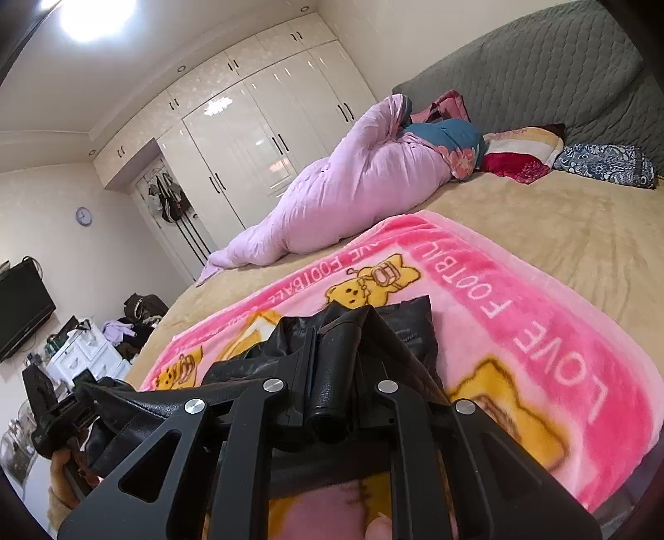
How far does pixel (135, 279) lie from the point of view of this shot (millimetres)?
Approximately 2429 mm.

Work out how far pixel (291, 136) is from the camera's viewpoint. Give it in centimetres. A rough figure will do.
Approximately 246 cm.

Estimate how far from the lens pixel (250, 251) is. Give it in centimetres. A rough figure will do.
Approximately 119 cm.

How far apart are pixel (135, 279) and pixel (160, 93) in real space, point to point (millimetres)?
Approximately 2280 mm.

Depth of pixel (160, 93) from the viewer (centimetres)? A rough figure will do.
Approximately 193 cm.

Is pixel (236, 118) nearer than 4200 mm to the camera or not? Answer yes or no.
Yes.

